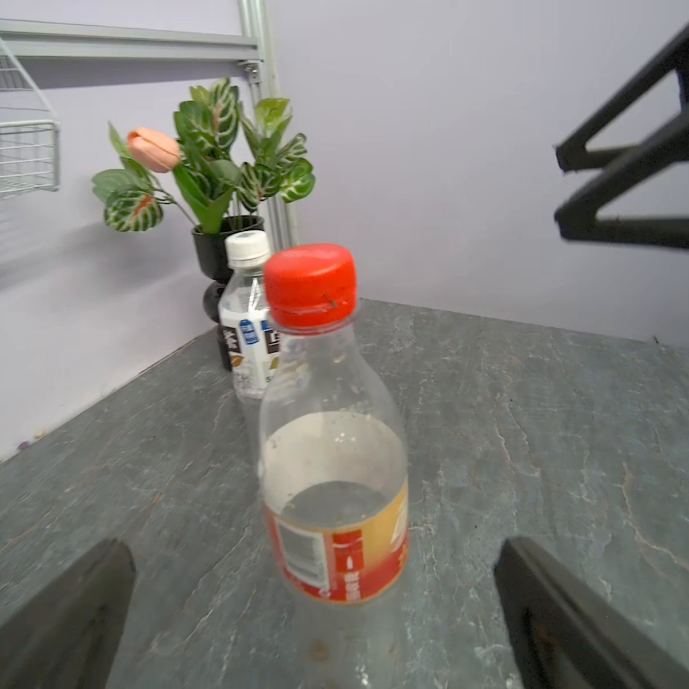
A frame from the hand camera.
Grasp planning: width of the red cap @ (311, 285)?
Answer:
1.1 in.
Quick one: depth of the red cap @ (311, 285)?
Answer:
4.5 in.
